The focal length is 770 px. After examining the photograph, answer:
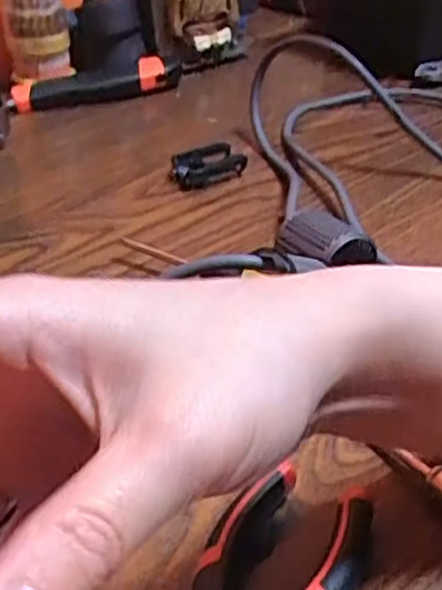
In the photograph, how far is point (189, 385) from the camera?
0.16m

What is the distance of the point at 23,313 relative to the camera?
157mm

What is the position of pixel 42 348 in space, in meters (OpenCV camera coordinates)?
(-0.036, 0.011, 0.156)

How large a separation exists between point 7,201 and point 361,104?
0.28 m

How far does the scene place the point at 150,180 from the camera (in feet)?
1.69

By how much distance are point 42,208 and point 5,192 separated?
0.04 metres

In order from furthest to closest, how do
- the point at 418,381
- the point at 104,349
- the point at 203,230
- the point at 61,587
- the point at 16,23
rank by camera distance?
the point at 16,23, the point at 203,230, the point at 418,381, the point at 104,349, the point at 61,587

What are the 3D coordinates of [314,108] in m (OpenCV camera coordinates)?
(0.074, -0.148, 0.611)

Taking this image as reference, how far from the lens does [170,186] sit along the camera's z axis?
0.51 metres

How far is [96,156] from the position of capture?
557 mm

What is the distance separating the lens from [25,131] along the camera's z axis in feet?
1.94

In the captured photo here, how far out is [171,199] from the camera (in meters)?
0.50

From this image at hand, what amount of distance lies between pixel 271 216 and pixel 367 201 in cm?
6.5

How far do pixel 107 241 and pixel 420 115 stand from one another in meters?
0.30

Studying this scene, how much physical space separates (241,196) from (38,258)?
0.14m

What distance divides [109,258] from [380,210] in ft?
0.56

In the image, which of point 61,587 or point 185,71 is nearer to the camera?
point 61,587

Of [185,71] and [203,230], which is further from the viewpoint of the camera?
[185,71]

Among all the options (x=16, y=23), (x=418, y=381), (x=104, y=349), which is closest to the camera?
(x=104, y=349)

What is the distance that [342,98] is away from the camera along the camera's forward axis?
62.4 cm

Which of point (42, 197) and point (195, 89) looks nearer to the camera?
point (42, 197)

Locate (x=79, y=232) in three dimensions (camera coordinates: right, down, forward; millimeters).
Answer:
(-84, -37, 464)

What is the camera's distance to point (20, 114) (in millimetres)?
615
